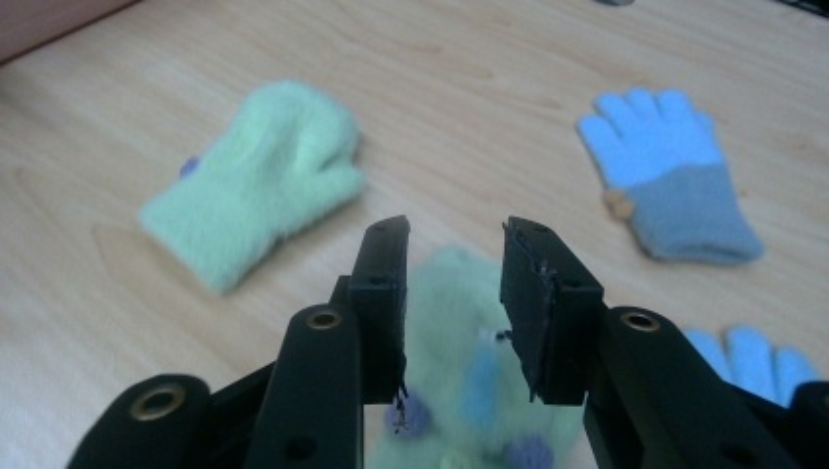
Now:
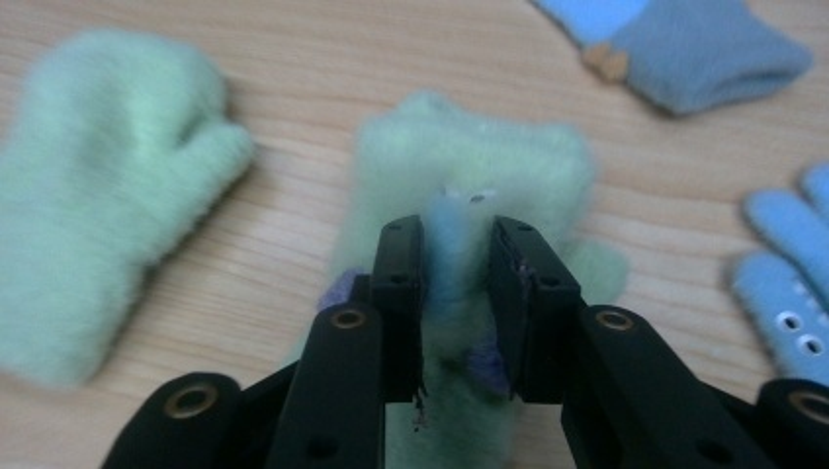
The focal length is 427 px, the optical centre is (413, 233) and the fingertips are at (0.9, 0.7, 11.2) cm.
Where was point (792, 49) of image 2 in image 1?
[750, 239]
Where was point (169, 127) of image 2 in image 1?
[318, 157]
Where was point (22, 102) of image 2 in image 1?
[239, 113]
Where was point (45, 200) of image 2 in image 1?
[240, 179]
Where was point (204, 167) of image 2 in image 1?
[331, 188]
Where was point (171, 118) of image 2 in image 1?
[321, 151]
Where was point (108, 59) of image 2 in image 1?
[298, 105]
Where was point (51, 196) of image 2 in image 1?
[243, 178]
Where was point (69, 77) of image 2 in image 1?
[271, 108]
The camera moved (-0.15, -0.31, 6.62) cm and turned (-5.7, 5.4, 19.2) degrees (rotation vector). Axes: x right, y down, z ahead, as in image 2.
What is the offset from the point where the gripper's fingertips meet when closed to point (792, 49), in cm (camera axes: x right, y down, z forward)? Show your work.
Same point in image 1: (750, 239)
Lens distortion: small
Without the rotation = (750, 239) rotated by (5.7, -5.4, -19.2) degrees = (672, 99)
Disparity in x = 672 - 792 = -120 px
Pixels from centre = 672 - 413 = 259 px
Depth = (focal length * move right - pixels from centre * move ahead) / disparity = (427 * (-0.15) - 259 * 6.62) / (-120) = (-64.05 - 1714.58) / (-120) = -1778.63 / (-120) = 14.8 cm
Right of the camera ≈ 13.3 cm
Down from the camera ≈ -6.4 cm
From the fingertips = (right, down, depth) - fingertips = (13.3, -6.4, 14.8) - (0.9, 0.7, 11.2) = (12.4, -7.1, 3.6) cm
Between the fingers? no
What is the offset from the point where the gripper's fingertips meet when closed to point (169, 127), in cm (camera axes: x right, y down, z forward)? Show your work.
Same point in image 1: (318, 157)
Lens distortion: small
Without the rotation = (318, 157) rotated by (5.7, -5.4, -19.2) degrees = (245, 155)
Disparity in x = 245 - 169 = 76 px
Pixels from centre = 245 - 413 = -168 px
Depth = (focal length * move right - pixels from centre * move ahead) / disparity = (427 * (-0.15) - (-168) * 6.62) / 76 = (-64.05 - (-1112.16)) / 76 = 1048.11 / 76 = 13.8 cm
Right of the camera = (x - centre x) * depth / focal length = (169 - 413) * 13.8 / 427 = -7.9 cm
Down from the camera = (y - centre y) * depth / focal length = (127 - 233) * 13.8 / 427 = -3.4 cm
From the fingertips = (right, down, depth) - fingertips = (-7.9, -3.4, 13.8) - (0.9, 0.7, 11.2) = (-8.8, -4.1, 2.6) cm
Between the fingers? no
